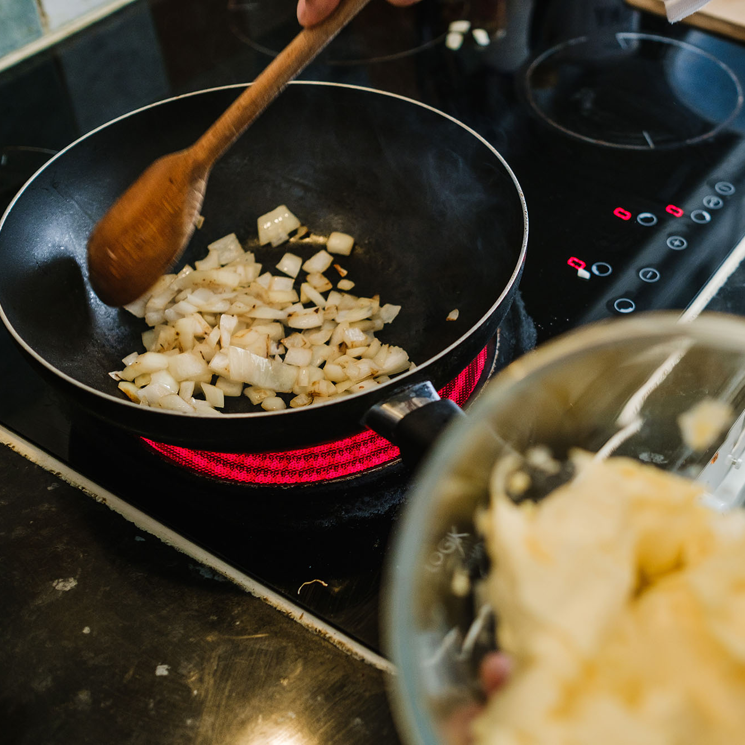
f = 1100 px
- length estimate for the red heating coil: 0.156 metres.
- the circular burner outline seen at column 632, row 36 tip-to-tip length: 0.157 metres.
